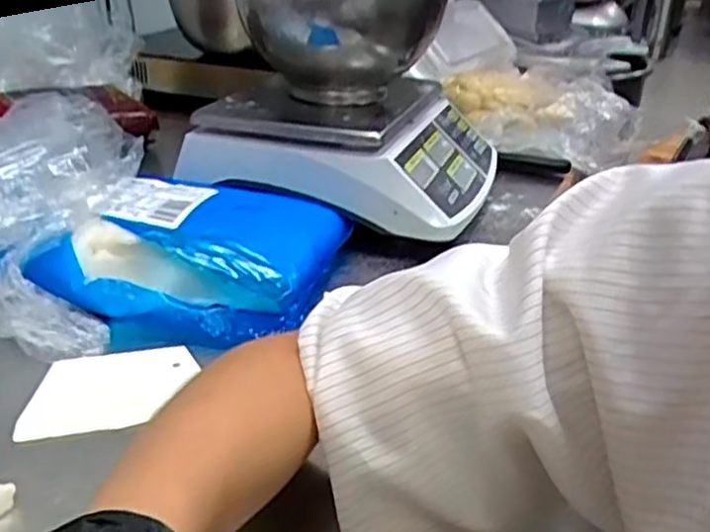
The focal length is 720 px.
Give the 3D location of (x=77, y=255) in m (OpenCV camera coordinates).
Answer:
(-0.210, -0.008, 0.548)

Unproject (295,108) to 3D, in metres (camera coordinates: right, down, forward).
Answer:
(-0.060, -0.159, 0.732)

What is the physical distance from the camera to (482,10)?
4.786 ft

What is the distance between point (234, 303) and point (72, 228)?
0.14 meters

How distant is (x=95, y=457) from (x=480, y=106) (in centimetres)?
72.3

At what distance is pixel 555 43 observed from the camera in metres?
1.72

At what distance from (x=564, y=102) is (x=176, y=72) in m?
0.53

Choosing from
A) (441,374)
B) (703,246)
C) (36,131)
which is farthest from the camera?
(36,131)

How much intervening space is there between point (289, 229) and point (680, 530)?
0.41m

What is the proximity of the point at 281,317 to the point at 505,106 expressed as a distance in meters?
0.57

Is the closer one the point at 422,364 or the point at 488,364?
the point at 488,364

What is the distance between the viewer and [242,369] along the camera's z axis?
1.116 ft

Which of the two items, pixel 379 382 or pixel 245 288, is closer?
pixel 379 382

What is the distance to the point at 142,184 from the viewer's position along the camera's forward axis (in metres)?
0.65

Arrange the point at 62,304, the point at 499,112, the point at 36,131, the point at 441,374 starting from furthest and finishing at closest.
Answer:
the point at 499,112 > the point at 36,131 > the point at 62,304 > the point at 441,374

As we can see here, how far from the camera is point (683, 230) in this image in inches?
11.01

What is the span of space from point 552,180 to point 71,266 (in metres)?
0.57

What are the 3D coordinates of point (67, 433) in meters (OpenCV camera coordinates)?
(-0.177, 0.103, 0.446)

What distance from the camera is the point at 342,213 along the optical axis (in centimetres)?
66.7

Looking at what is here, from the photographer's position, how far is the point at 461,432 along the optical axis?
33.2cm

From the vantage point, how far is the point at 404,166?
0.66 metres

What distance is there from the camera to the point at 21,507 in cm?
38.5

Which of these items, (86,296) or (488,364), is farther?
(86,296)
